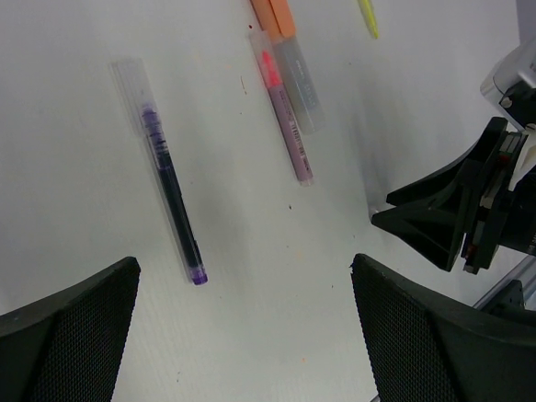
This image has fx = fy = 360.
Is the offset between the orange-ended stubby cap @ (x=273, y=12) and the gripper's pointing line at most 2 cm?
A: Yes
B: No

B: No

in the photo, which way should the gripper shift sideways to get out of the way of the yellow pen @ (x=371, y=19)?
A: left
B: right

A: left

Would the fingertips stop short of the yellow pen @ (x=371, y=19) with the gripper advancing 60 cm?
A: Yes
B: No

B: No

